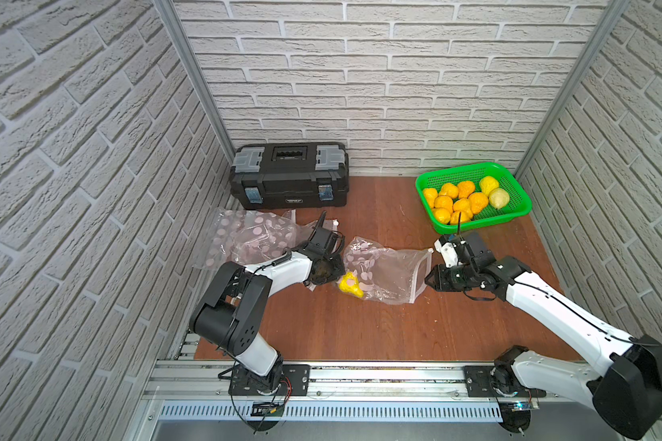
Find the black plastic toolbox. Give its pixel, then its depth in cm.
(292, 174), 99.2 cm
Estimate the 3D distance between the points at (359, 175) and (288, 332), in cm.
68.1
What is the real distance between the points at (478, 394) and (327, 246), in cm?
53.6
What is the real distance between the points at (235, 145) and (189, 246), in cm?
43.7
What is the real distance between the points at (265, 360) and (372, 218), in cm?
59.7
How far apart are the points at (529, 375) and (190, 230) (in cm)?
99.1
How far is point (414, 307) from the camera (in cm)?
88.6
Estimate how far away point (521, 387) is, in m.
0.640
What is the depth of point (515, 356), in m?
0.659
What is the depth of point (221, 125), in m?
1.054
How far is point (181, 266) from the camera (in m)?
0.880
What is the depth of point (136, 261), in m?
0.698
